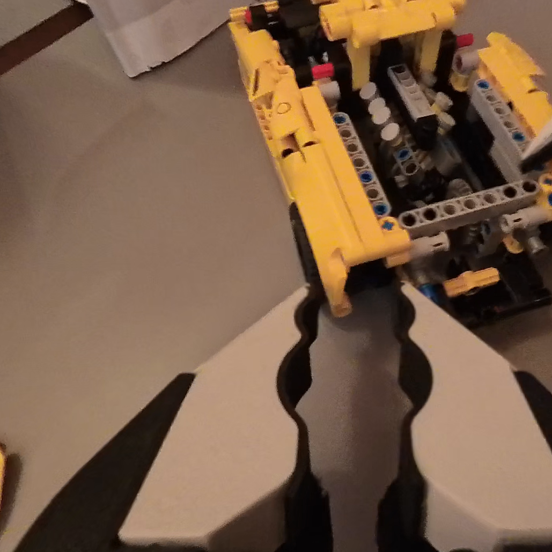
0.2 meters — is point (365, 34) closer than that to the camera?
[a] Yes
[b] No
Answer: a
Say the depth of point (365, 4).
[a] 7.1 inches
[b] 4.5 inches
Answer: a
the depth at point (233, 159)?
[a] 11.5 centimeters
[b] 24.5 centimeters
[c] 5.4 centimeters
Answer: b
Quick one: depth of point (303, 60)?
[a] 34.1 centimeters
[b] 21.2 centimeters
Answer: b
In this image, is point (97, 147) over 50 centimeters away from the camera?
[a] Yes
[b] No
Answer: b
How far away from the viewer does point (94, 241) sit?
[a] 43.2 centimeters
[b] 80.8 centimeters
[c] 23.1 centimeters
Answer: c
